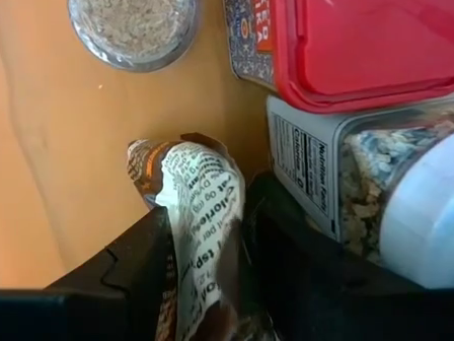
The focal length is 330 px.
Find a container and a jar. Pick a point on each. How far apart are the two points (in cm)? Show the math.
Container: at (355, 43), depth: about 7.0 cm
Jar: at (134, 11), depth: about 14.1 cm
Gap in the image plane: about 7.0 cm
Depth gap = 14.1 - 7.0 = 7.1 cm
Distance = sqrt(gap in the image plane^2 + depth gap^2) = sqrt(7.0^2 + 7.1^2) = 10.0 cm
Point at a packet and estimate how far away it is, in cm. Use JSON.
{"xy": [185, 175], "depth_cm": 10.1}
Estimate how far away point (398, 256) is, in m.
0.063
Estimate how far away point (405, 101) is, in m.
0.076
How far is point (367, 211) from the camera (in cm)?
7.3
